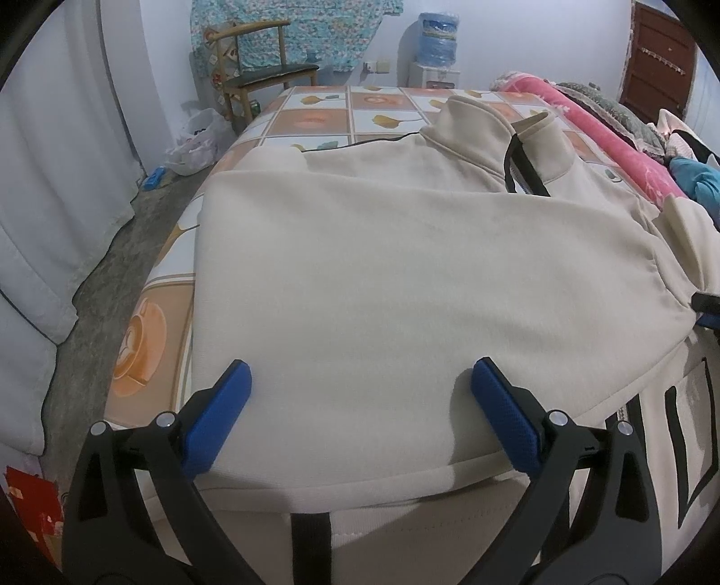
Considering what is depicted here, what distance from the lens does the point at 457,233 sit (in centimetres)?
14.6

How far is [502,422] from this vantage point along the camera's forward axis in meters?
0.079

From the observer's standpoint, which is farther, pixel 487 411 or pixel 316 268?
pixel 316 268

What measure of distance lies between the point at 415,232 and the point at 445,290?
0.039m

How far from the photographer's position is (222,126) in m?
1.184

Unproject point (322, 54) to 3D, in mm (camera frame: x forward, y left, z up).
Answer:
(1270, 253, 1457)

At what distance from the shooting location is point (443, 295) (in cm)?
12.4

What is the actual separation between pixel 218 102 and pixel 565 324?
1934 mm

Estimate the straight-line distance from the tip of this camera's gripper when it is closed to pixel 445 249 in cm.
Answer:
7.0

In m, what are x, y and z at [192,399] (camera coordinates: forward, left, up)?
(0.075, 0.057, -0.038)

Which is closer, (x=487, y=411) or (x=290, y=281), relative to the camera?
(x=487, y=411)

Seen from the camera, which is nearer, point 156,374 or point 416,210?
point 156,374

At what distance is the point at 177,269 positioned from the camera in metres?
0.153

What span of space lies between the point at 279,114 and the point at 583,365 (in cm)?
40.3

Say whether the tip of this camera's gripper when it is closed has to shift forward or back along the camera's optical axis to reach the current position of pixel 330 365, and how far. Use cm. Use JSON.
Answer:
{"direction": "back", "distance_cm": 2.9}

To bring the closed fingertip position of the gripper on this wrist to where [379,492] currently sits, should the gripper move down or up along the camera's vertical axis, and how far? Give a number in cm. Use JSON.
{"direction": "down", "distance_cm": 3.9}

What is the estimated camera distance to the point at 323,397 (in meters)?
0.096

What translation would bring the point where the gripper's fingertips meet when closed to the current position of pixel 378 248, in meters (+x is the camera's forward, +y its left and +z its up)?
(0.008, -0.008, 0.054)

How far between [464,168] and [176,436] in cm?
24.2

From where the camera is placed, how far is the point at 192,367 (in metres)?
0.102

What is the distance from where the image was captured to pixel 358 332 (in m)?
0.110

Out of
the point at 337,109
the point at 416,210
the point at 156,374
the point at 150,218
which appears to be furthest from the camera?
the point at 150,218

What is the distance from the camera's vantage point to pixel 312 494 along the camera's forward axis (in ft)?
0.256

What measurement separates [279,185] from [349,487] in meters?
0.162

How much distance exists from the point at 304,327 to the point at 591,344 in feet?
0.469

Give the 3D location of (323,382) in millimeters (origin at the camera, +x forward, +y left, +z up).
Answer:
(99, 15, -36)

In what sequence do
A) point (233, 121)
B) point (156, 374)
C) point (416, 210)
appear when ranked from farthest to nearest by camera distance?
point (233, 121)
point (416, 210)
point (156, 374)
